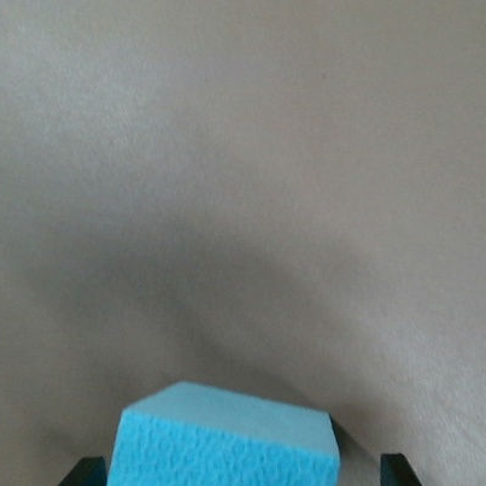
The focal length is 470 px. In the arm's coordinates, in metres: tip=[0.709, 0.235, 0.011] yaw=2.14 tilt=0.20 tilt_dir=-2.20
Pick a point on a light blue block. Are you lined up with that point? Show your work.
Light blue block: at (222, 482)
Going straight down, the gripper lands at: (244, 461)
Offset right in the image ≈ 0.001 m
Offset up in the image ≈ 0.009 m (measured in the arm's xy plane; from this camera angle, the point appears below the landing spot)
Image right, in the arm's axes = (cos(yaw), sin(yaw)) = (cos(2.14), sin(2.14)) = (-0.539, 0.842)
Image up, in the arm's axes = (-sin(yaw), cos(yaw)) = (-0.842, -0.539)
Move = offset right * image right + offset up * image up = 0.001 * (-0.539, 0.842) + 0.009 * (-0.842, -0.539) = (-0.008, -0.004) m
New position = tip + move = (0.709, 0.235) + (-0.008, -0.004) = (0.701, 0.231) m
Length of the move = sqrt((-0.008)^2 + (-0.004)^2) = 0.009 m
Lined up (within 0.02 m)? 0.009 < 0.02, so yes
